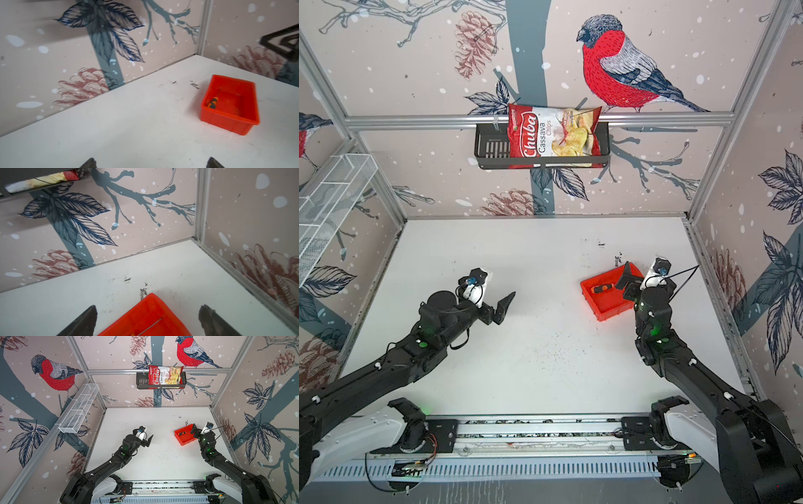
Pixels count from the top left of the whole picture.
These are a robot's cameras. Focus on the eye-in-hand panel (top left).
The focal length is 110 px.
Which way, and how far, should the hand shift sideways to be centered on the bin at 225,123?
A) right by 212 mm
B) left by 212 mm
A
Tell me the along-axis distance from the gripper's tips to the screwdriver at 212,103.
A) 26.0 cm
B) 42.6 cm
A
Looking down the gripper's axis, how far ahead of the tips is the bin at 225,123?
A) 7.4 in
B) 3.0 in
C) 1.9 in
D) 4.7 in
A
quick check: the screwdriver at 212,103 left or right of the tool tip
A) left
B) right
B
